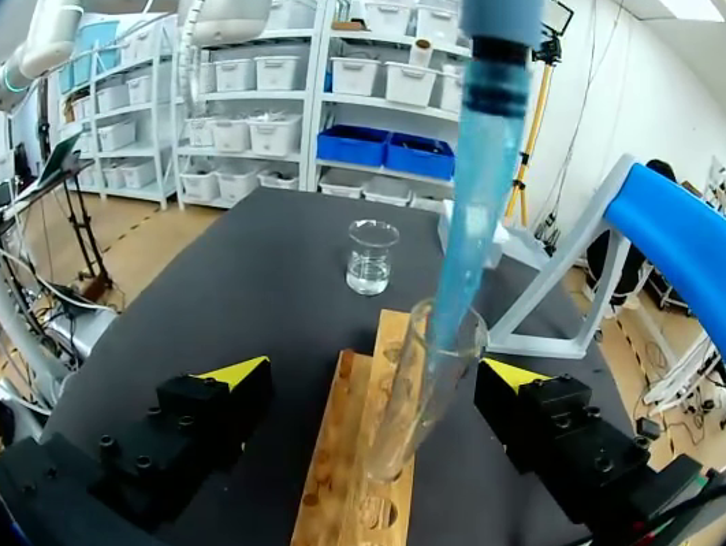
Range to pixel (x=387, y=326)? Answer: 23.2 cm
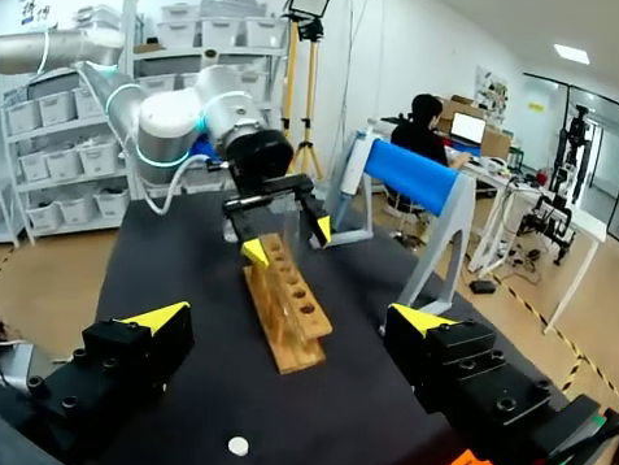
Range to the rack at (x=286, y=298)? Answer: 38.0 cm
